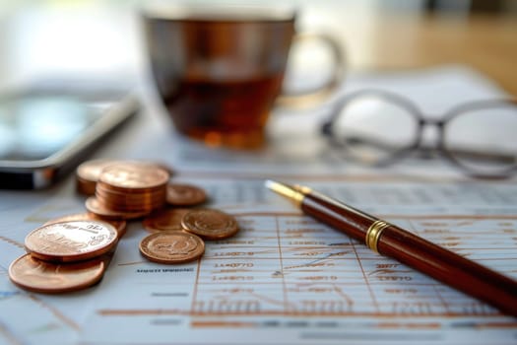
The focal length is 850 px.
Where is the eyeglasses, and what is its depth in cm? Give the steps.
Pixel: (407, 127)
Edges: (324, 123), (515, 141)
Apparent size = √((515 − 324)² + (141 − 123)²) = 192 px
True size ≈ 11.0 cm
Depth = focal length × true size / apparent size = 850 × 11.0 / 192 = 48.7 cm
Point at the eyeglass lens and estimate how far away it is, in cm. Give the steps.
Pixel: (374, 128)
Edges: (333, 126), (418, 131)
Apparent size = √((418 − 333)² + (131 − 126)²) = 85 px
True size ≈ 5.0 cm
Depth = focal length × true size / apparent size = 850 × 5.0 / 85 = 50.0 cm
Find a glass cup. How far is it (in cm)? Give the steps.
Pixel: (225, 67)
Edges: (150, 59), (337, 81)
Apparent size = √((337 − 150)² + (81 − 59)²) = 188 px
True size ≈ 10.2 cm
Depth = focal length × true size / apparent size = 850 × 10.2 / 188 = 46.1 cm
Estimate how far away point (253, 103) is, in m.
0.471
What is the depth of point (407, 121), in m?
0.512
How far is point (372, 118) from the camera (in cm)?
51.9
